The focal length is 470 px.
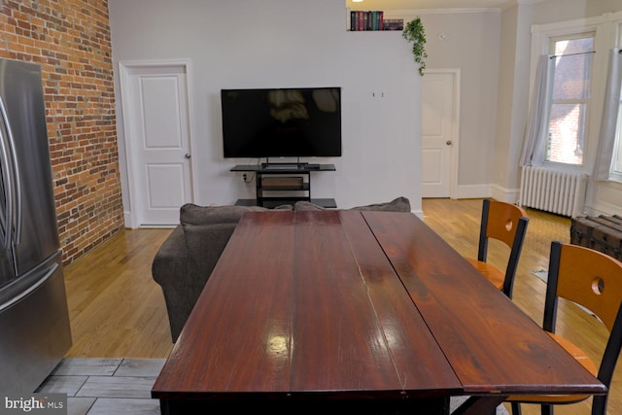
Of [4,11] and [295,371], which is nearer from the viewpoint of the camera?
[295,371]

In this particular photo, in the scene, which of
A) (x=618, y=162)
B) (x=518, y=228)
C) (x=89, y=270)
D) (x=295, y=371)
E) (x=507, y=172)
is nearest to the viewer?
(x=295, y=371)

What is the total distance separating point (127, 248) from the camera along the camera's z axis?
4965 mm

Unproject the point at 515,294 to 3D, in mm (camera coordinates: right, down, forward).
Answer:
(1551, 663, 3586)

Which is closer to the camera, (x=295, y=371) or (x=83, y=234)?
(x=295, y=371)

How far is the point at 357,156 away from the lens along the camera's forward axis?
580cm

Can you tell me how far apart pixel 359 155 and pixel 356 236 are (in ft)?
12.6

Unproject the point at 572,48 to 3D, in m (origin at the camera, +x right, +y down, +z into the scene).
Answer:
(3.32, -2.02, 5.99)

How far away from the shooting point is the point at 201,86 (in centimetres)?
559

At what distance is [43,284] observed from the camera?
94.1 inches

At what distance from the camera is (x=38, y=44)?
3.98 metres

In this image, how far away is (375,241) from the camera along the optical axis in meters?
1.97

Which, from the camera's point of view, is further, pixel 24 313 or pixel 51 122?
pixel 51 122

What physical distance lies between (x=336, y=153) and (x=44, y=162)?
11.6 ft

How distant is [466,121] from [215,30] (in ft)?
13.0

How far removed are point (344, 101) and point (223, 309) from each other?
15.3 feet

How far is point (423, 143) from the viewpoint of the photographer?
24.1 feet

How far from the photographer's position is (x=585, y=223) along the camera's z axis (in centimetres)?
390

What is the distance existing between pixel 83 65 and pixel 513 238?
4437 mm

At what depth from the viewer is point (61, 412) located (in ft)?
7.25

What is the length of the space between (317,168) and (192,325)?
14.1ft

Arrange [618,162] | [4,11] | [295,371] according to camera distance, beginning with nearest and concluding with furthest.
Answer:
[295,371] → [4,11] → [618,162]

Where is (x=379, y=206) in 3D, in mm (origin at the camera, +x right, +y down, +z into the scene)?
(407, -6, 2809)
